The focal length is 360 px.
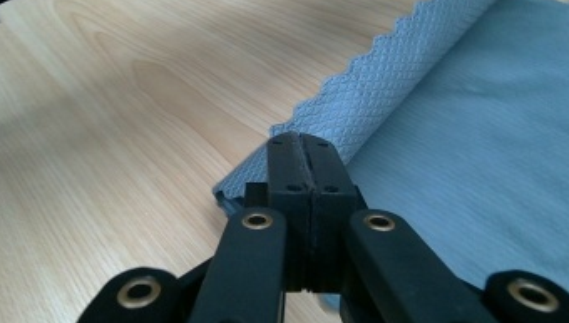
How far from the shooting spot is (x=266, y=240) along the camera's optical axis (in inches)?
2.68

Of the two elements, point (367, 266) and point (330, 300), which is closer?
point (367, 266)

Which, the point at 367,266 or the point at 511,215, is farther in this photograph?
the point at 511,215

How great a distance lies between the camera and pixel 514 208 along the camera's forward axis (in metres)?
0.150

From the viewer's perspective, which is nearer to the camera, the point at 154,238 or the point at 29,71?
the point at 154,238

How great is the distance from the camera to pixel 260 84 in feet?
0.707

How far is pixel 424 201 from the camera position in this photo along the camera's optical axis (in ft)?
0.513

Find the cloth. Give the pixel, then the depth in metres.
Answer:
(497, 144), 0.170 metres

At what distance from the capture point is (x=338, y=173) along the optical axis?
89 millimetres

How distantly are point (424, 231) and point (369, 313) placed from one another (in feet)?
0.284

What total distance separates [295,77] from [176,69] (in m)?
0.079

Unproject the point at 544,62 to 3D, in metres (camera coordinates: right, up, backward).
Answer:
(0.142, 0.054, -0.203)

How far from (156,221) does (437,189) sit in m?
0.125

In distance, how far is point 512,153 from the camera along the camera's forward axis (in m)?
0.166

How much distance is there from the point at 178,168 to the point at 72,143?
7.1cm

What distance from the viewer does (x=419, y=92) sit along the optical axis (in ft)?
0.647

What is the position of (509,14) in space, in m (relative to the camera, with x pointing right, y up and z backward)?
(0.141, 0.093, -0.232)

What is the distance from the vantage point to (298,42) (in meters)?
0.237
